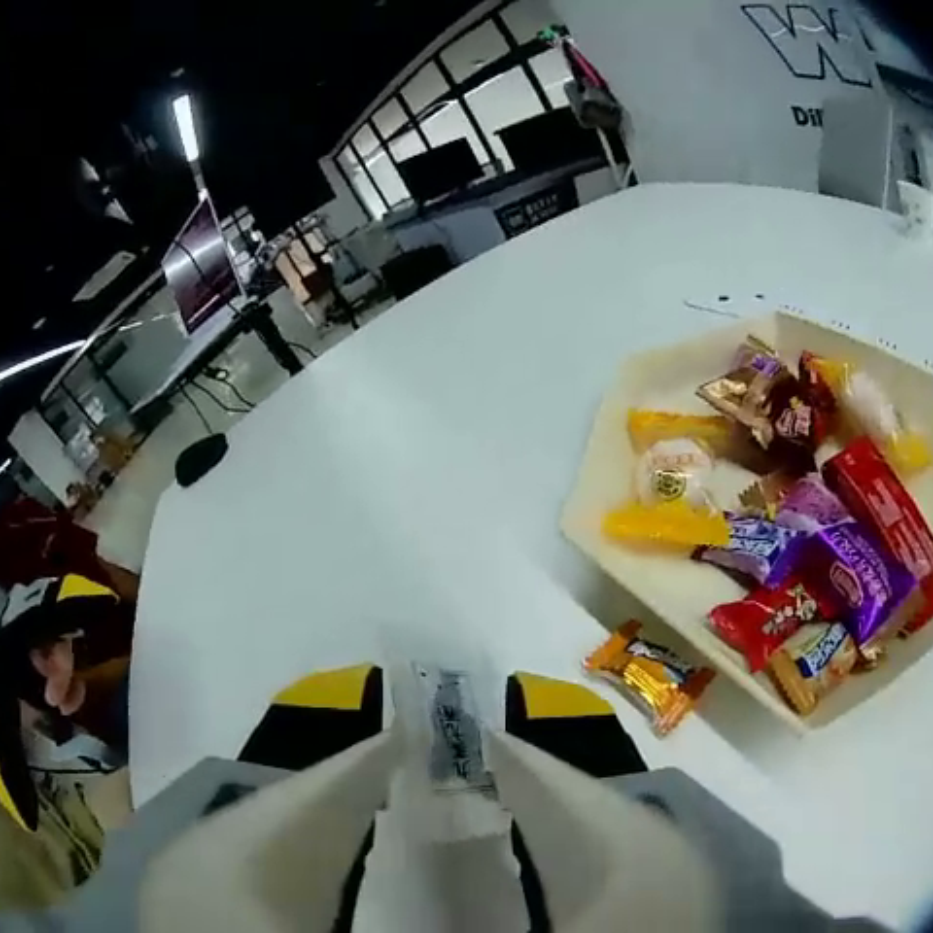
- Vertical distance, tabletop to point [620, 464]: 2.7 cm
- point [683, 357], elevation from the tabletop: 2.7 cm
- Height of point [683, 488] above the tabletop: 3.0 cm
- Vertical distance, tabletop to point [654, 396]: 2.2 cm
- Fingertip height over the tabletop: 3.4 cm
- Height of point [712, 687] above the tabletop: 0.0 cm
